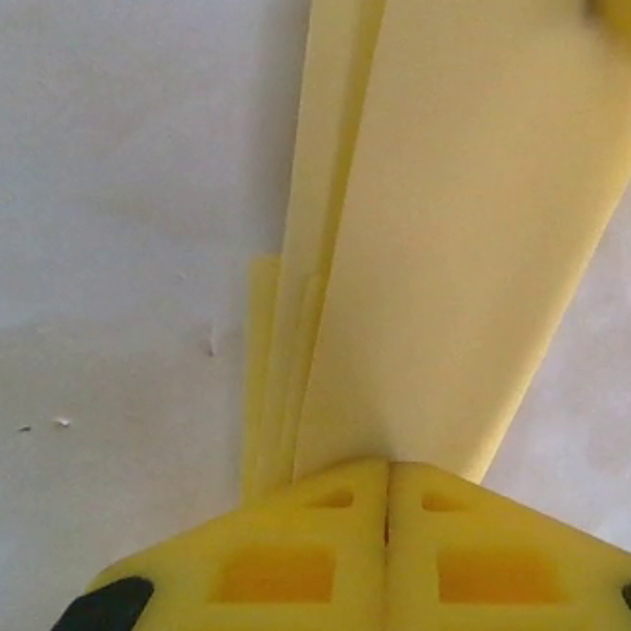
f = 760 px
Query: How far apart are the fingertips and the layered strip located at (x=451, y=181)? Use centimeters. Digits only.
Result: 4.1
